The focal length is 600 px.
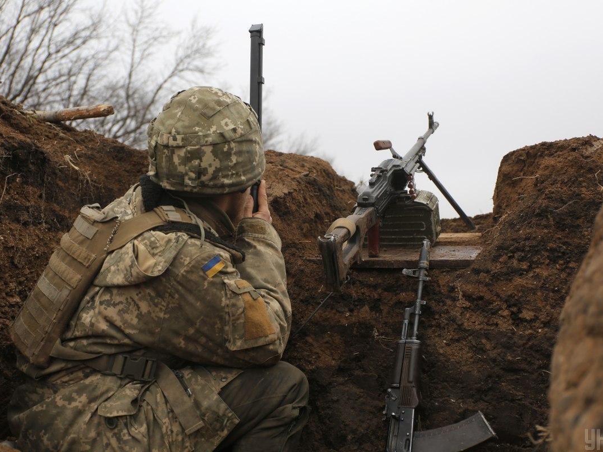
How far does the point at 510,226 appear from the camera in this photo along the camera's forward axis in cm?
474

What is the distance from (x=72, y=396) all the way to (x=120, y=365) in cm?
27

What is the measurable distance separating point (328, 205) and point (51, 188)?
116 inches

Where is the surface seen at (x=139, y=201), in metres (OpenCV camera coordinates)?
(-0.83, -0.12, 3.08)

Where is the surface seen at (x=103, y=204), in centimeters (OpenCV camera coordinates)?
(-178, -20, 538)

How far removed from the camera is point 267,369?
3.13m

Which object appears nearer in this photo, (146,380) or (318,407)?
(146,380)

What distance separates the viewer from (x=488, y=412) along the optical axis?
3903mm

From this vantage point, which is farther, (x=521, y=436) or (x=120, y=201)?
(x=521, y=436)

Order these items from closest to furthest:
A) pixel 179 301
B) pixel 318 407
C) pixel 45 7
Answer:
pixel 179 301
pixel 318 407
pixel 45 7

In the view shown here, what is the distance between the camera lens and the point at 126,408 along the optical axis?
274cm

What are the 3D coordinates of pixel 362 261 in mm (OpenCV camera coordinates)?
(504, 292, 4926)

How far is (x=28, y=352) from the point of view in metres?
2.88

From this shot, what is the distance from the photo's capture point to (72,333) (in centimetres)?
286

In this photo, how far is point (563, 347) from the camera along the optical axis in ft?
4.53

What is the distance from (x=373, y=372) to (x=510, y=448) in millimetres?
1045

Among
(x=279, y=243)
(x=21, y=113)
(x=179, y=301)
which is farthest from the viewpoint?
(x=21, y=113)

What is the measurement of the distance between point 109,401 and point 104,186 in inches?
121

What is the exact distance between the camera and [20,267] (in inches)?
164

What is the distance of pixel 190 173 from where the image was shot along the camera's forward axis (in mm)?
2965

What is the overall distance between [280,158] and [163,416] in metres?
4.50

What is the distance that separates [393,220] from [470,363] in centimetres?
176

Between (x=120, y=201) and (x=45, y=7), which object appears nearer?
(x=120, y=201)
